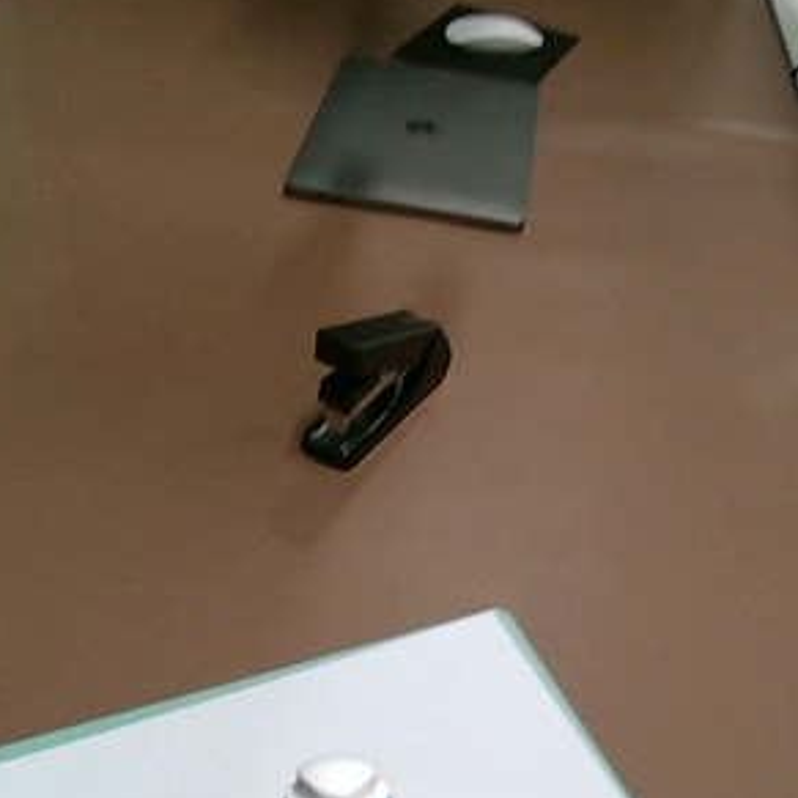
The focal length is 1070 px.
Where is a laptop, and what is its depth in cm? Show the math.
Pixel: (401, 138)
Edge pixels: (314, 123), (531, 158)
Span in the image = sqrt((531 - 314)^2 + (158 - 123)^2) = 220 px
True span ≈ 20.6 cm
Distance from the camera = focal length * true span / span in the image = 1070 * 20.6 / 220 = 100.2 cm
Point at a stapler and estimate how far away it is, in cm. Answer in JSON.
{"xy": [390, 357], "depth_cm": 66.1}
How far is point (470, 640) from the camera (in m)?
0.583
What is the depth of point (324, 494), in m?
0.655
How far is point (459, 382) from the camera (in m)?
0.752
